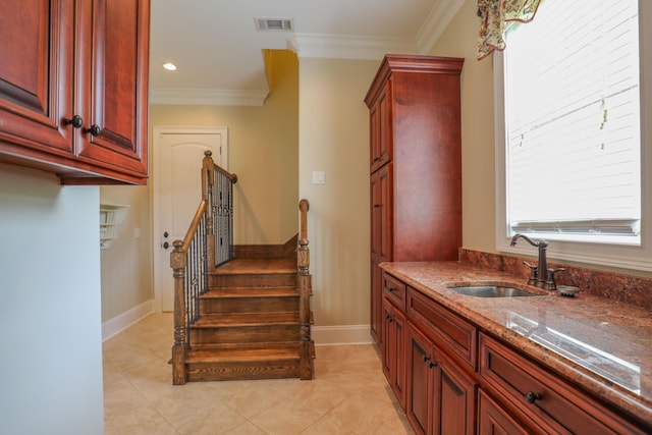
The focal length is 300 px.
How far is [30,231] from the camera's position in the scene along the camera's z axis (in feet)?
2.93

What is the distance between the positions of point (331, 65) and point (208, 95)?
185 centimetres

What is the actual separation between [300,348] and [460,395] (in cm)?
144

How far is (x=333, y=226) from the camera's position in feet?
9.62

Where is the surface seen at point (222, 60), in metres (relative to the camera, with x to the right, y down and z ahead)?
(-1.11, -1.68, 3.16)

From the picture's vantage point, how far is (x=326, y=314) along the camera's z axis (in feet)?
9.61

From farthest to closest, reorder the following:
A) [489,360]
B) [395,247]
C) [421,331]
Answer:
1. [395,247]
2. [421,331]
3. [489,360]

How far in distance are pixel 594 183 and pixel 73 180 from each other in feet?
6.47

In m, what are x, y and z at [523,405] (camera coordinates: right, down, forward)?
(0.51, 0.49, 0.76)

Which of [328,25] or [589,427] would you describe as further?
[328,25]

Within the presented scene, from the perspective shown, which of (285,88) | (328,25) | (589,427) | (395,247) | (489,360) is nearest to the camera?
(589,427)

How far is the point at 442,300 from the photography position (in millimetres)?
1135

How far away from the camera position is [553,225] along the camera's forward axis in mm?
1410

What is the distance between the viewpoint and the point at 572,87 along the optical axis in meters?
1.31

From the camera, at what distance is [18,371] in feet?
2.78

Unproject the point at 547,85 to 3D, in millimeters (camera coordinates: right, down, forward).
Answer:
(1084, -648, 1444)

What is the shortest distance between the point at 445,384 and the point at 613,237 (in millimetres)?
857

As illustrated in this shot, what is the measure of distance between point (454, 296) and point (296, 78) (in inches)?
145

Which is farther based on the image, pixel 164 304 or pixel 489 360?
pixel 164 304

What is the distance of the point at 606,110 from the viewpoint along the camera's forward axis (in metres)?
1.14

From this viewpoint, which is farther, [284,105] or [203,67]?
[284,105]

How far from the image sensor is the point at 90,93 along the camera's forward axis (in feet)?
2.34

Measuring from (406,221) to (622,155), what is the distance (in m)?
1.17
